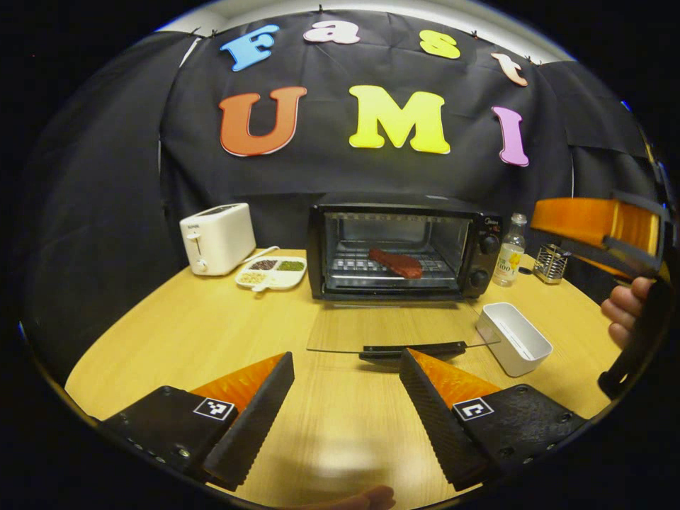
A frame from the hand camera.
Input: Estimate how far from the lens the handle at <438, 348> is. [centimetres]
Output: About 23.4 cm.
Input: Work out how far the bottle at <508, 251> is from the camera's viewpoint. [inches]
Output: About 15.2 in.
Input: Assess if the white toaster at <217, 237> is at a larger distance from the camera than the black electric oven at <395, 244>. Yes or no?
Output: No.
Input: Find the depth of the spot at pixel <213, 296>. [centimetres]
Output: About 41.2 cm.
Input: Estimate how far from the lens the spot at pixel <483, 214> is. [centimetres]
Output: About 30.7 cm.
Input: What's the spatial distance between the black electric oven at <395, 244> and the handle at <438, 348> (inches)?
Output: About 14.6 in.
